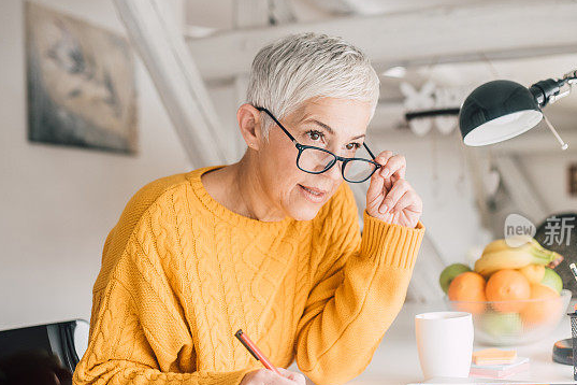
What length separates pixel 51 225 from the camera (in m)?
2.75

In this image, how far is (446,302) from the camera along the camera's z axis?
1418 mm

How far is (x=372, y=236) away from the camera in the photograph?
1218mm

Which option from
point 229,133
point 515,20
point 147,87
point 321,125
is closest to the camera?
point 321,125

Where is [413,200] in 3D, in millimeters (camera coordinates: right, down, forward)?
(242, 16, 1243)

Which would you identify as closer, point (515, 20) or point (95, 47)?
point (515, 20)

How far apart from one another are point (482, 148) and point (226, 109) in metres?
1.39

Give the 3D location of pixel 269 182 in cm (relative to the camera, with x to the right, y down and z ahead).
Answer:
(-4, -2, 126)

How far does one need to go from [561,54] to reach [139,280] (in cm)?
162

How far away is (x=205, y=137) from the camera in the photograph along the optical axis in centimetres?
225

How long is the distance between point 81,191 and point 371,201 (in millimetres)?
1978

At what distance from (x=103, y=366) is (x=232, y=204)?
41cm

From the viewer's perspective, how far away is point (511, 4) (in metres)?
2.12

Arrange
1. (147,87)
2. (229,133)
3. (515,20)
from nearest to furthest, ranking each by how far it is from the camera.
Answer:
(515,20) → (229,133) → (147,87)

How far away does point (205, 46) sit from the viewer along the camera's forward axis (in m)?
2.55

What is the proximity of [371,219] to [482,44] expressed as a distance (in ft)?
3.89

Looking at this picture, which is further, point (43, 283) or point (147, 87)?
point (147, 87)

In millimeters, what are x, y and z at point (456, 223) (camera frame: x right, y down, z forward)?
(620, 113, 2362)

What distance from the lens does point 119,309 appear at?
113 centimetres

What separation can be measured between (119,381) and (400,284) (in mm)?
522

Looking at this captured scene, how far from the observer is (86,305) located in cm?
293

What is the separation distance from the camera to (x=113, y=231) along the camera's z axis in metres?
1.33
